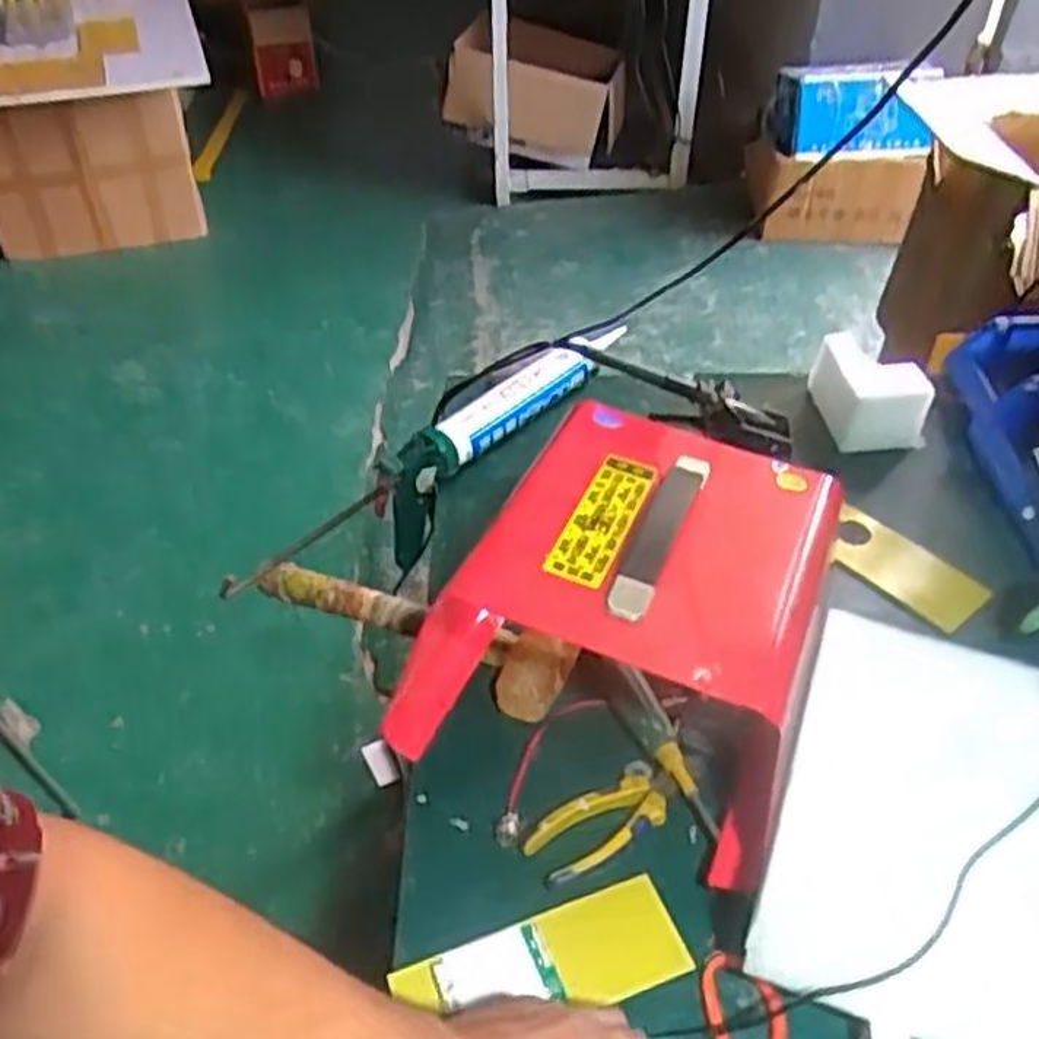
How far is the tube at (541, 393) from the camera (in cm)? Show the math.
Edges: (451, 444), (623, 325)
Real size: about 22.0 cm
Size in the image = sqrt((623 - 451)^2 + (444 - 325)^2) = 209 px
Focal length: about 1010 px
Depth = focal length * real size / size in the image = 1010 * 22.0 / 209 = 106.3 cm
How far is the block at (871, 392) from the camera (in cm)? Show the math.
Edges: (808, 391), (934, 391)
Real size: about 13.3 cm
Size in the image = 934 - 808 = 126 px
Depth = focal length * real size / size in the image = 1010 * 13.3 / 126 = 106.6 cm
